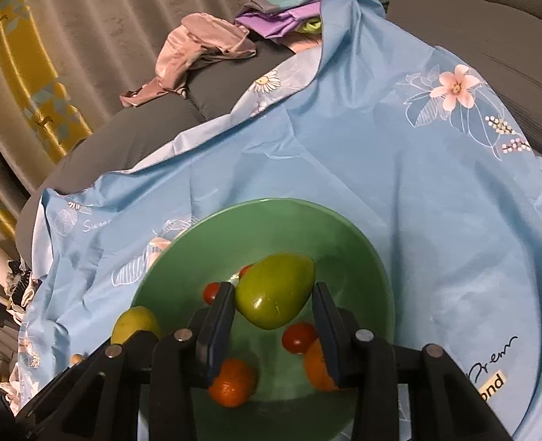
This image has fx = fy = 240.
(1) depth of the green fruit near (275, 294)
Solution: 10.2 centimetres
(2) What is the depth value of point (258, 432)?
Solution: 12.5 centimetres
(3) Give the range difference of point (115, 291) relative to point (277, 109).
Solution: -17.2 centimetres
